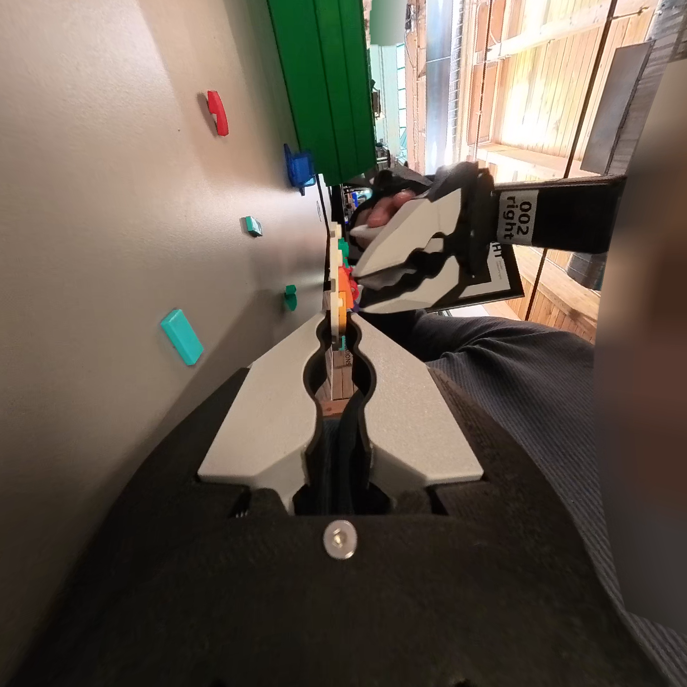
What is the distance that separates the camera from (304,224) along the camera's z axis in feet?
1.158

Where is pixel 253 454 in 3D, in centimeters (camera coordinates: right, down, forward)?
(-2.1, 2.6, 6.8)

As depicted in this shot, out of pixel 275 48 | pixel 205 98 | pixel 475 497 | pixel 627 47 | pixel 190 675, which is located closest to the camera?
pixel 190 675

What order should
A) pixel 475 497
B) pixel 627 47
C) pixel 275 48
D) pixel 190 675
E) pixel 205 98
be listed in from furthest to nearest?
pixel 627 47
pixel 275 48
pixel 205 98
pixel 475 497
pixel 190 675

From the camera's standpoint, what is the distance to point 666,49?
1.587 metres

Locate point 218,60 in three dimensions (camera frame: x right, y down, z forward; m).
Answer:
(-0.068, -0.153, 0.156)

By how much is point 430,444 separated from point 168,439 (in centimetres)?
6.5

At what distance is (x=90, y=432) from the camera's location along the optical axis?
0.194 ft

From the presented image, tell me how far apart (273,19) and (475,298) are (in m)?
0.609

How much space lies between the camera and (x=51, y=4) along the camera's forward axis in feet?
0.211

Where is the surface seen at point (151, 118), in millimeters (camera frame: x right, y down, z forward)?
(-62, -72, 93)

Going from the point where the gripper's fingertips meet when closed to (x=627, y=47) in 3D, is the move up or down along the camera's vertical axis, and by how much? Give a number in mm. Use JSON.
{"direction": "up", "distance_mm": 1802}

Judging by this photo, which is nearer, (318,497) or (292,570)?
(292,570)

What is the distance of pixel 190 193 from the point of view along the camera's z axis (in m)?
0.109

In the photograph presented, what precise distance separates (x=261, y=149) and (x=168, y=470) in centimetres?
22.9

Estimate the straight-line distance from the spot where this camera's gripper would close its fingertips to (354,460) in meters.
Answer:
0.131

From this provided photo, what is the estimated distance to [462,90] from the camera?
14.937ft

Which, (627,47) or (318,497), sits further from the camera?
(627,47)

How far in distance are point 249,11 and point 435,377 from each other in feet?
1.096

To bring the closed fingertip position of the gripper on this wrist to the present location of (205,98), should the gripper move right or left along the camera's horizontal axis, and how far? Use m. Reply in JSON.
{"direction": "left", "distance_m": 0.064}

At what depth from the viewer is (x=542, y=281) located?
3.785 meters

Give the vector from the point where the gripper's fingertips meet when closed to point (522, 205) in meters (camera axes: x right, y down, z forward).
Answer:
(0.133, -0.088, 0.063)

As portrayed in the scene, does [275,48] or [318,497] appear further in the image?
[275,48]

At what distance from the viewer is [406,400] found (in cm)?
8.3

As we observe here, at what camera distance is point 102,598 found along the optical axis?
0.046 m

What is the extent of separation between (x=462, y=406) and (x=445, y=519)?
0.035 meters
